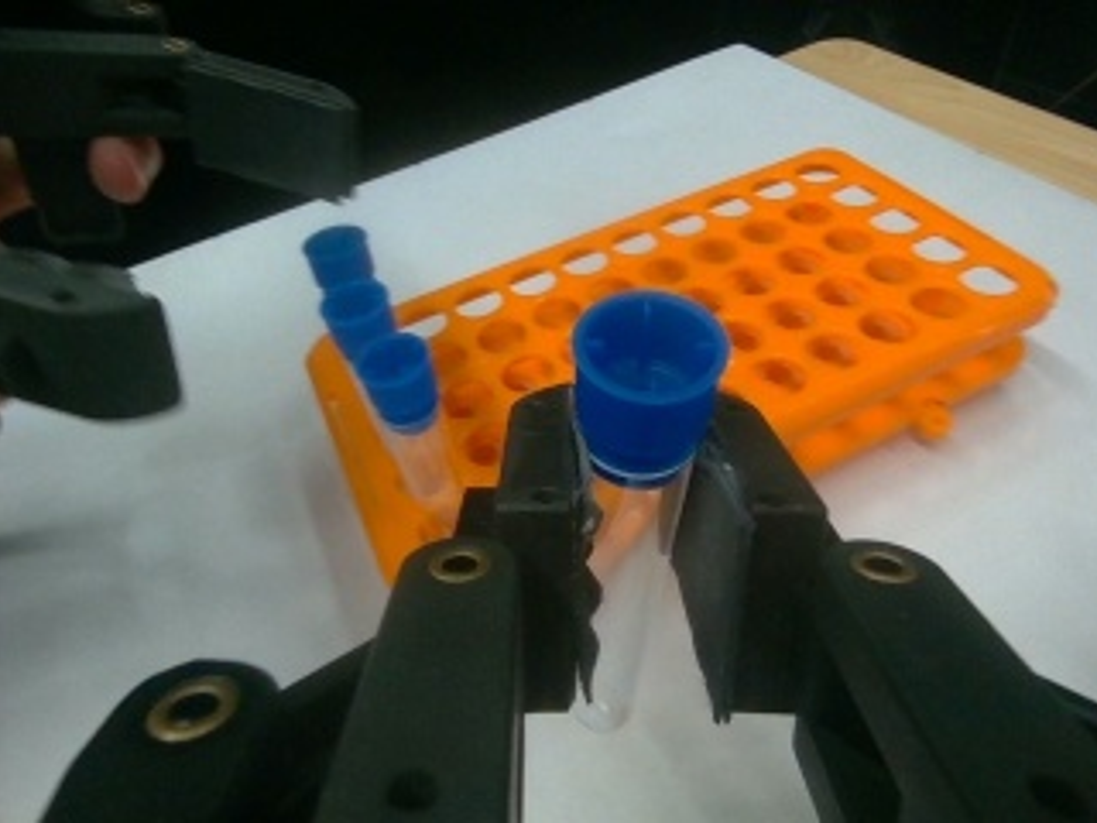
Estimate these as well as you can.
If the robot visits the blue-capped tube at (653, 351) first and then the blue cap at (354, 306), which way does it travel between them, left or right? Left
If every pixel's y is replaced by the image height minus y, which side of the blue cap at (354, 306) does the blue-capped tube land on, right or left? Right
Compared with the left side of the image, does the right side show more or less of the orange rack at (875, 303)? More
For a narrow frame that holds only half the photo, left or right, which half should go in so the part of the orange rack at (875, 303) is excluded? Left
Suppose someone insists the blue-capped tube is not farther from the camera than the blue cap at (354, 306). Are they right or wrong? Right
